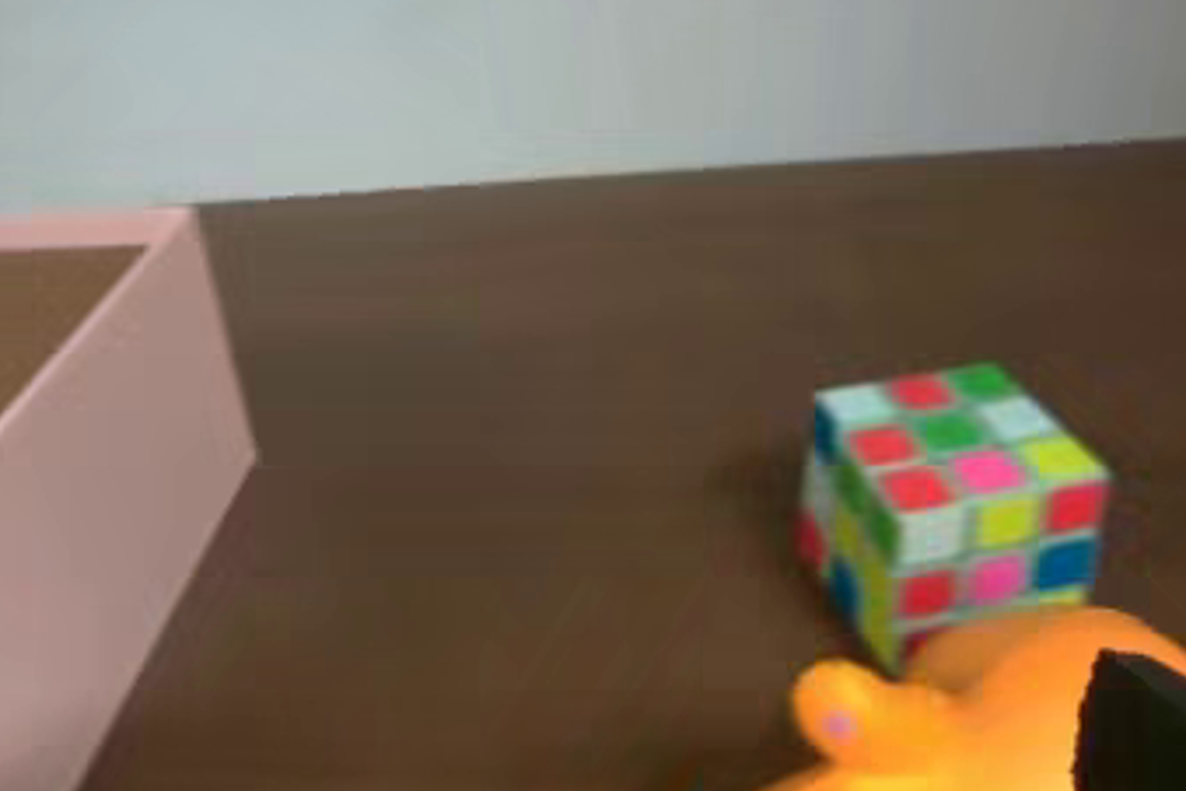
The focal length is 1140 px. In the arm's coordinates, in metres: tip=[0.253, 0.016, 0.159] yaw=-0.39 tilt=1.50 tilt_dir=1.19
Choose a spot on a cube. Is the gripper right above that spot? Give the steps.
Cube: at (956, 488)
Spot straight below the gripper: below the picture
Offset right in the picture: about 0.111 m
Offset up in the picture: about 0.162 m
Picture right, in the arm's axes = (cos(yaw), sin(yaw)) = (cos(-0.39), sin(-0.39)) = (0.925, -0.380)
Picture up, in the arm's axes = (-sin(yaw), cos(yaw)) = (0.380, 0.925)
Move = offset right * picture right + offset up * picture up = 0.111 * (0.925, -0.380) + 0.162 * (0.380, 0.925) = (0.164, 0.108) m
Target = tip + move = (0.253, 0.016) + (0.164, 0.108) = (0.417, 0.124) m
Distance to move = sqrt(0.164^2 + 0.108^2) = 0.196 m
Lined up (within 0.02 m)? 0.196 >= 0.02, so no
